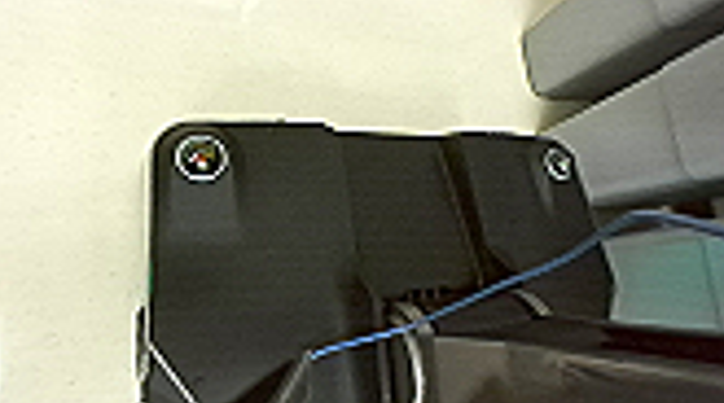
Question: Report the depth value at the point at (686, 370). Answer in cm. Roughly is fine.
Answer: 20 cm.

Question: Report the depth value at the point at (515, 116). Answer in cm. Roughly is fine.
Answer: 105 cm.

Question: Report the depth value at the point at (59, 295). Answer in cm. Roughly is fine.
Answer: 62 cm.

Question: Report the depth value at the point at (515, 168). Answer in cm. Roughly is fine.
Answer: 62 cm.

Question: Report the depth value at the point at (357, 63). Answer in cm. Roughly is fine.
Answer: 91 cm.

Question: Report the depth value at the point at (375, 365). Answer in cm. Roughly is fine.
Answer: 40 cm.

